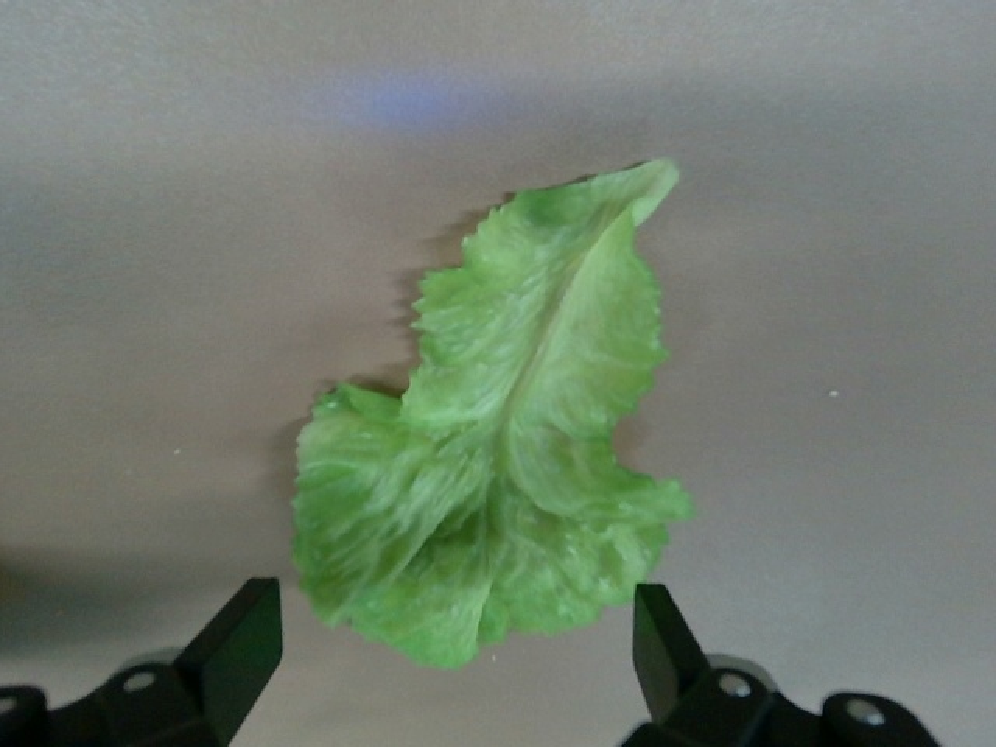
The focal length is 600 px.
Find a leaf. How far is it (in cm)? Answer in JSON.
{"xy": [469, 509], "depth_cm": 18.2}
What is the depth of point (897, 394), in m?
0.195
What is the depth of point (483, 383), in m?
0.160
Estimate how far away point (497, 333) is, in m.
0.154
